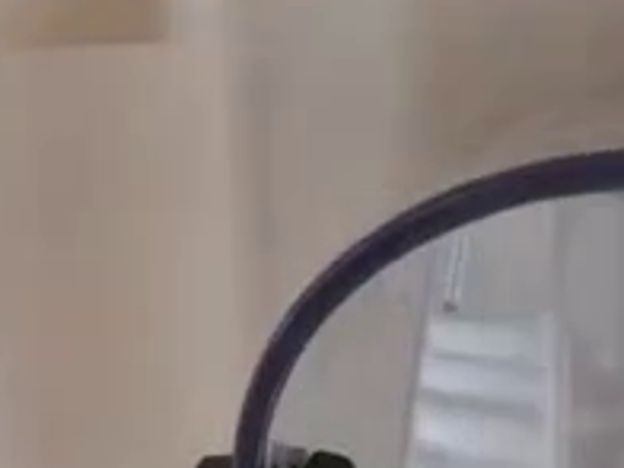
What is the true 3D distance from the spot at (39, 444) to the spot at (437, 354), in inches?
around 3.7 inches

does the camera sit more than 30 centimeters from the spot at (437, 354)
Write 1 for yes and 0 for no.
0

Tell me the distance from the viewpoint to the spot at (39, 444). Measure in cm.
around 22.7 centimeters

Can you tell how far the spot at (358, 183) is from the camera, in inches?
around 7.5 inches

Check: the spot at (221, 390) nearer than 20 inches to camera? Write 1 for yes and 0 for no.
1

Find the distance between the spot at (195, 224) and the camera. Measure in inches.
around 7.9 inches

